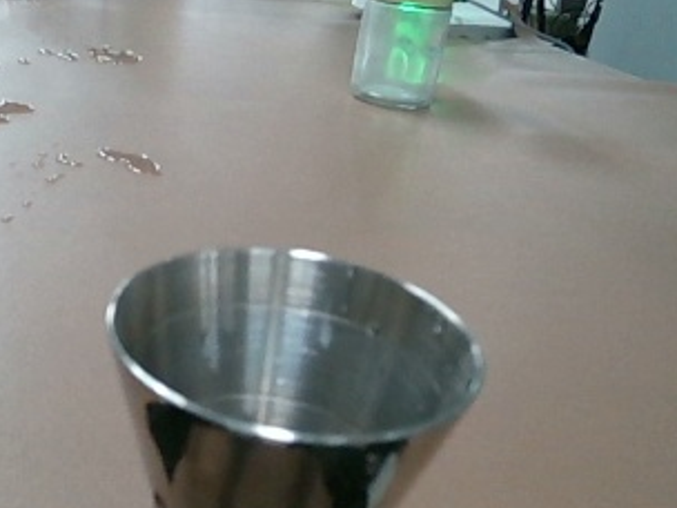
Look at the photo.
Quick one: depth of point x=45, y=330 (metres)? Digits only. 0.321
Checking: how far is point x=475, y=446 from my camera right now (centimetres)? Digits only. 30.2
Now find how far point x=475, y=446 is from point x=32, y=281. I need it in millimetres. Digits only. 193
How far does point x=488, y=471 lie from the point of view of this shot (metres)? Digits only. 0.289
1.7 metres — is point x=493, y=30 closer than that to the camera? Yes
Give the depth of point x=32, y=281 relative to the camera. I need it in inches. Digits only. 14.0
